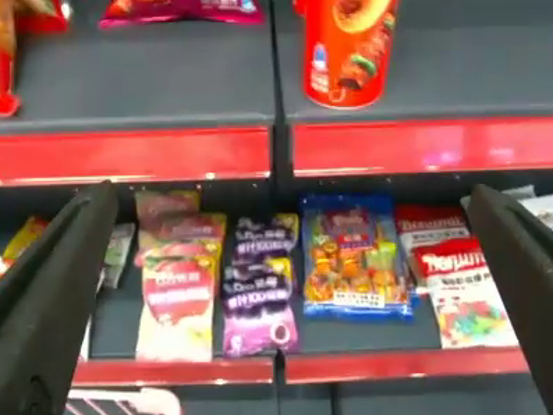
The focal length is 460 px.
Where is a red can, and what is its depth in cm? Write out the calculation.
Pixel: (350, 16)
Edge pixels: (305, 34), (393, 34)
Size in pixels = 393 - 305 = 88 px
Physical size ≈ 6.2 cm
Distance = focal length × physical size / size in pixels = 460 × 6.2 / 88 = 32.4 cm
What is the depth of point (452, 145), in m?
0.347
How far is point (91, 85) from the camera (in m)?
0.392
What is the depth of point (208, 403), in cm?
74.1
